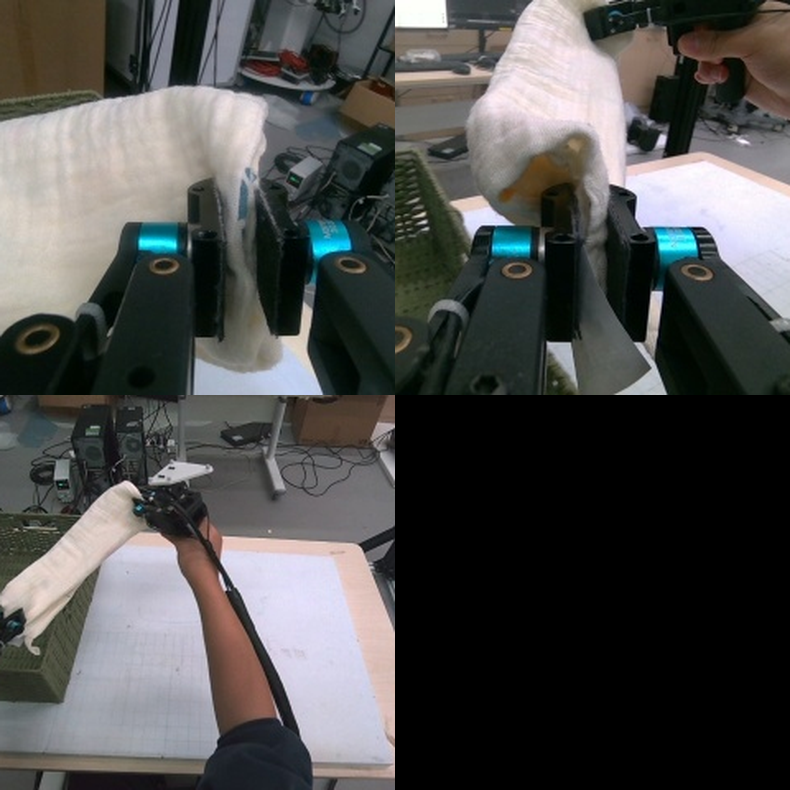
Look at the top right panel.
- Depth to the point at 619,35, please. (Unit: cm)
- 29.1 centimeters
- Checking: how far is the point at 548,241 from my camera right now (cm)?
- 8.1 centimeters
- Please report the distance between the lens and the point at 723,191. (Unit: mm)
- 662 millimeters
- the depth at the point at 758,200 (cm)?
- 64.9 centimeters
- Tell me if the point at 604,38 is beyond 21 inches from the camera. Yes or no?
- no
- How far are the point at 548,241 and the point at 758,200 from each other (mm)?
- 639 millimeters
